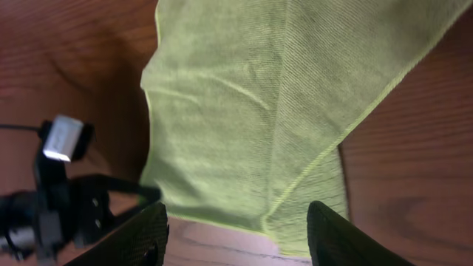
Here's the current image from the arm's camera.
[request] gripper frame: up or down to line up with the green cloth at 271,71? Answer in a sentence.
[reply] For pointing at the green cloth at 271,71, the required vertical shift in the gripper's frame is up.
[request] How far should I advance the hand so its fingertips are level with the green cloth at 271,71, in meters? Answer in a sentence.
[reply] The axial distance from the jaws to the green cloth at 271,71 is 0.157 meters.
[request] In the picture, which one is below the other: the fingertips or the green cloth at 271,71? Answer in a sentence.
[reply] The fingertips appear below the green cloth at 271,71 in the picture.
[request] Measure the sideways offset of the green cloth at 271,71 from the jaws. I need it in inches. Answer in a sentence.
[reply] I need to move sideways to line up with the green cloth at 271,71, and the move is 1.3 inches right.
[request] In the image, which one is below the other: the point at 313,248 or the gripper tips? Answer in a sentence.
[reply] The point at 313,248 appears below the gripper tips in the image.
